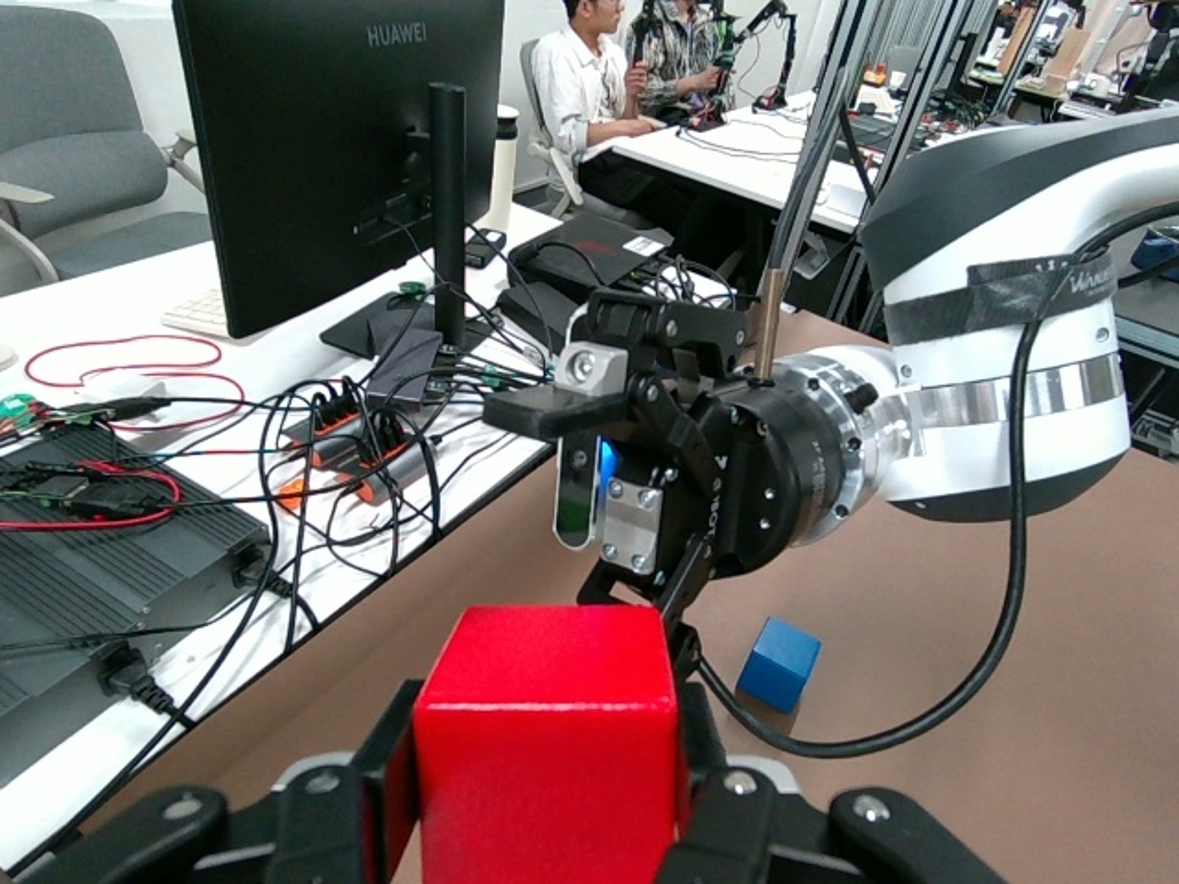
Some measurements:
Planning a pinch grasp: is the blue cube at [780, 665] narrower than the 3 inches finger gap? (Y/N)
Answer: Y
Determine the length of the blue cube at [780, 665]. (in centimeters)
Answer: 6.9
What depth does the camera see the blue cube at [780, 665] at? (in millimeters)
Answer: 589
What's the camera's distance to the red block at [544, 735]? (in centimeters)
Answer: 13.0
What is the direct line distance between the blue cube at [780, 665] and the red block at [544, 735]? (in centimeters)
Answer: 50.3
